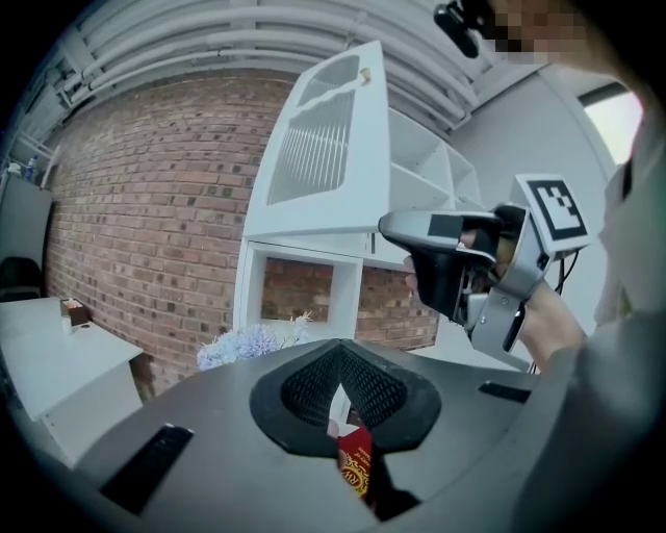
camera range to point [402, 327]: 79.7 centimetres
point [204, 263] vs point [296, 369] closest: point [296, 369]
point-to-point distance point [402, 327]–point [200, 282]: 99.8 centimetres
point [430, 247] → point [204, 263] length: 73.9 centimetres
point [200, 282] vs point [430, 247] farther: point [200, 282]
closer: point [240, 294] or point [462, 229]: point [462, 229]
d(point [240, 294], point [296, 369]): 30.8 centimetres
